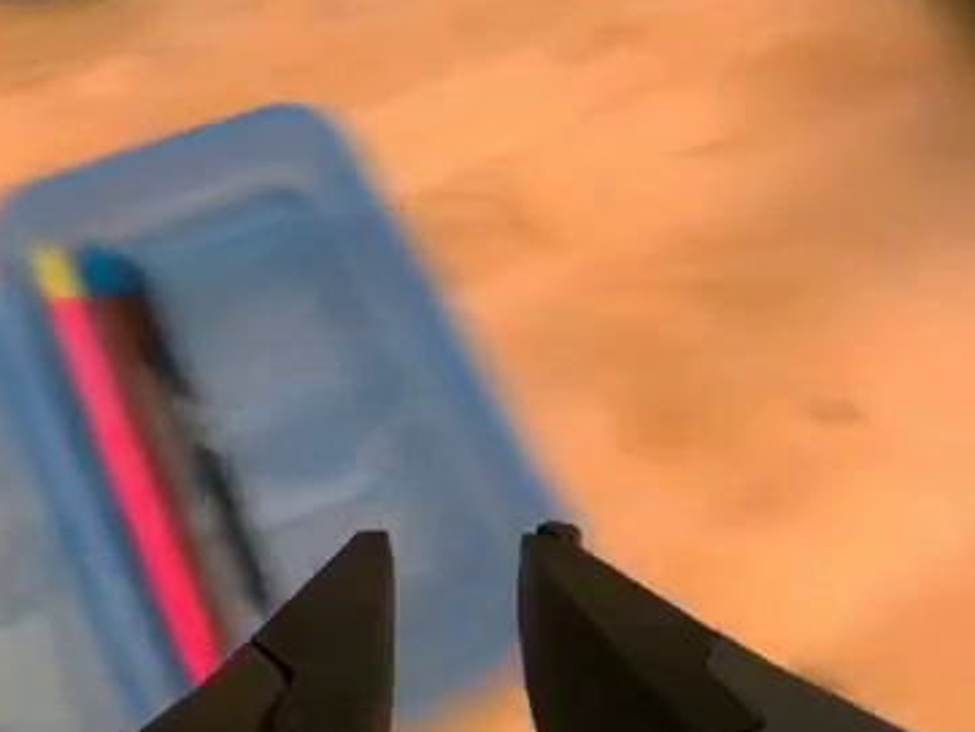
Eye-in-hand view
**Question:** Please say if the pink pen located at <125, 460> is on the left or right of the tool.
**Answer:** Left.

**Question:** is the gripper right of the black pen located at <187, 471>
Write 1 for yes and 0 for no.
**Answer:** 1

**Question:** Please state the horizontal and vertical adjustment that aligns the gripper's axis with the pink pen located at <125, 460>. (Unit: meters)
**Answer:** 0.097 metres left, 0.071 metres down.

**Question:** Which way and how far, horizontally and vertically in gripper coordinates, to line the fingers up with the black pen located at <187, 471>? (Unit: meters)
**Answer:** 0.075 metres left, 0.075 metres down.

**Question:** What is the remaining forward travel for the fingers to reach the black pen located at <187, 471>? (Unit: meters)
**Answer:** Approximately 0.193 metres.

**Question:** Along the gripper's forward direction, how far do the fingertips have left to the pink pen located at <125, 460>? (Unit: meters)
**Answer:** Approximately 0.193 metres.

